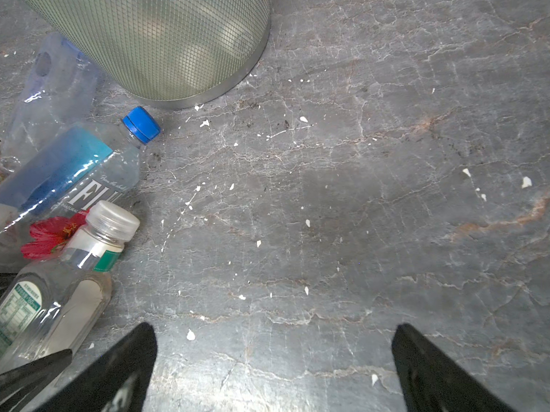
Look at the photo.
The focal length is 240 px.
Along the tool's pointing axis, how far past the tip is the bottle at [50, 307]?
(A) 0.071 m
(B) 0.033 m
(A) 0.071 m
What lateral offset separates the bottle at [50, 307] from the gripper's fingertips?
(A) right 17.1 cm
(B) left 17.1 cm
(B) left 17.1 cm
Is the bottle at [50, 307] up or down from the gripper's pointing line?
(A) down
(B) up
(A) down
